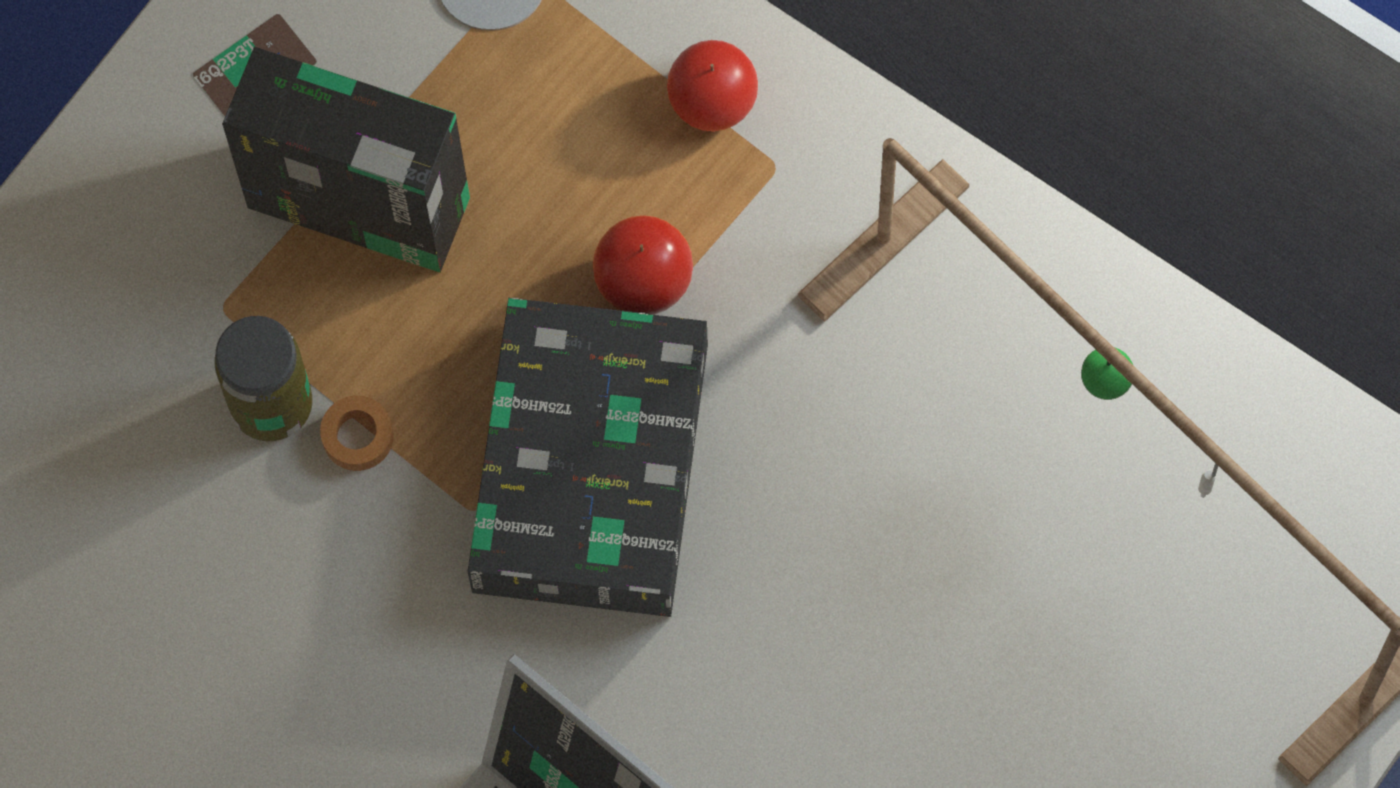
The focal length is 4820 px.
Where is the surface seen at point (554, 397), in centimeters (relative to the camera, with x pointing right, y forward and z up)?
(-11.1, 368.9, -0.3)

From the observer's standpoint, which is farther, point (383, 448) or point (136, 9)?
point (136, 9)

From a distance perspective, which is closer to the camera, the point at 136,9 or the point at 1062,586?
the point at 1062,586

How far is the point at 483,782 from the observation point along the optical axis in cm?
364.9

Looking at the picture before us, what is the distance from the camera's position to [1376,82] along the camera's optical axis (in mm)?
3710

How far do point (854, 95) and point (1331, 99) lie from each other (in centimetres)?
37.6

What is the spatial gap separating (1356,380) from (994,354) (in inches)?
25.11

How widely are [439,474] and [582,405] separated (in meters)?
0.134

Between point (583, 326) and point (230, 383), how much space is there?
10.94 inches

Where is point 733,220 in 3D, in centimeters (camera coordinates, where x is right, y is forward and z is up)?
(2.6, 379.7, 13.7)

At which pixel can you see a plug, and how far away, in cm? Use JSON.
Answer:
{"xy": [1206, 483], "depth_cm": 355.4}

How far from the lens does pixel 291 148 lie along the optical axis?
362.5cm

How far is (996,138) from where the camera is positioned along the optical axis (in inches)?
171.21

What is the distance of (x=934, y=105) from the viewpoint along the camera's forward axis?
4.378 m

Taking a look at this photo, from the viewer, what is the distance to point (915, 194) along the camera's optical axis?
3.789 m

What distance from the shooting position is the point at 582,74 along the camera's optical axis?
3.836 metres

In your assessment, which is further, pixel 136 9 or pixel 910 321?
pixel 136 9

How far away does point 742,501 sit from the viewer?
3.727m
